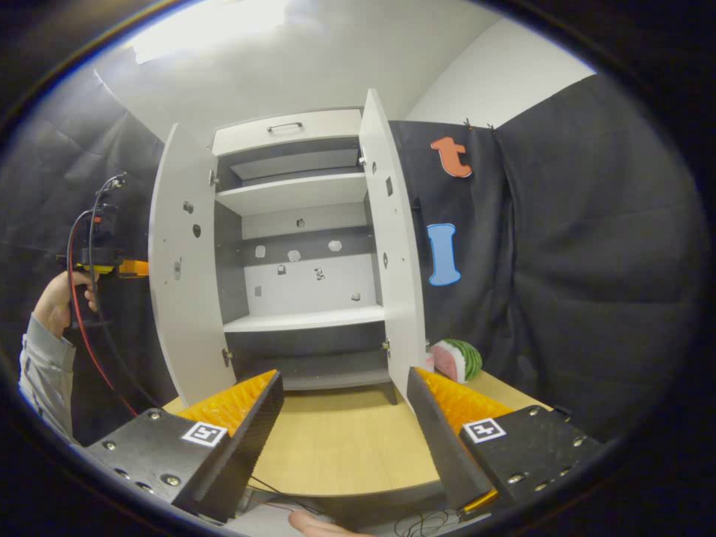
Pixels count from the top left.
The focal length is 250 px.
camera distance: the white shoe cabinet near [301, 201] less than the handle near [285, 127]?
a. Yes
b. No
b.
For this photo, is the wooden table near [327, 439] or the watermelon-slice toy near [458, 359] closer to the camera?
a. the wooden table
b. the watermelon-slice toy
a.
Of the two, point [350, 440] and point [254, 147], which is closest to the camera?
a. point [350, 440]
b. point [254, 147]
a.
Checking: how far is point [166, 361] from my camera right now?
a. 0.715 m
b. 0.327 m
b.
Find the distance between point [320, 318] and the camera.
a. 0.076 m
b. 0.157 m
c. 0.683 m
d. 0.328 m
c.
Tell me the distance from the camera to point [321, 139].
a. 1.370 m
b. 0.630 m
c. 0.290 m
b.
How far does the camera sit from point [343, 274]?
a. 0.559 m
b. 0.347 m
c. 0.216 m
d. 0.899 m
d.
In three-dimensional space, how far apart are the wooden table near [327, 439] and the watermelon-slice toy near [458, 359]?
a. 0.281 m
b. 0.540 m
b.
